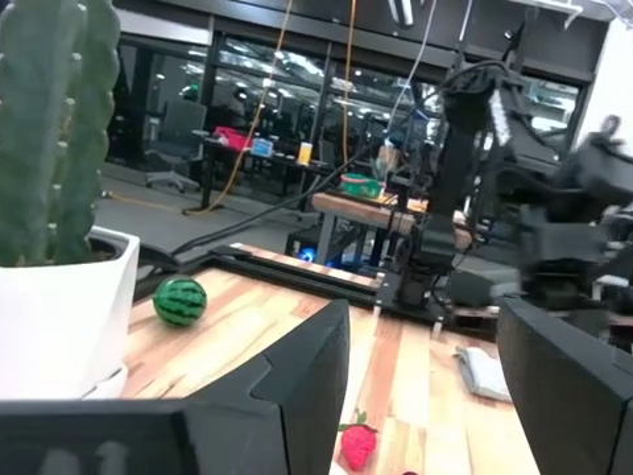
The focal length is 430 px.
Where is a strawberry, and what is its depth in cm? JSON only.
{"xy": [358, 434], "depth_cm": 37.8}
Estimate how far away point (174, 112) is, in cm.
475.8
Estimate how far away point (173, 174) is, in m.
4.845
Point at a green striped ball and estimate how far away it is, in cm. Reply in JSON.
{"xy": [180, 298], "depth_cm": 51.8}
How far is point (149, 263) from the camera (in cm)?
64.3
